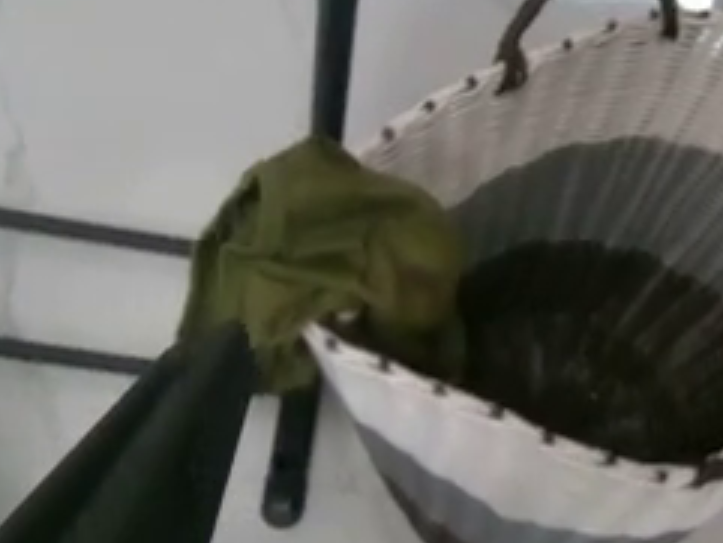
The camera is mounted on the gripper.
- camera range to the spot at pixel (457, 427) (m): 0.580
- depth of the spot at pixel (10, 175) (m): 1.144
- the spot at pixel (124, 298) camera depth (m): 1.075
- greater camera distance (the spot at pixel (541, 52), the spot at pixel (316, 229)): spot at pixel (541, 52)
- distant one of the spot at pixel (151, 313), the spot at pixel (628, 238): spot at pixel (151, 313)
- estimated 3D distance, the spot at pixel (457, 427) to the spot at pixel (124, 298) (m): 0.581
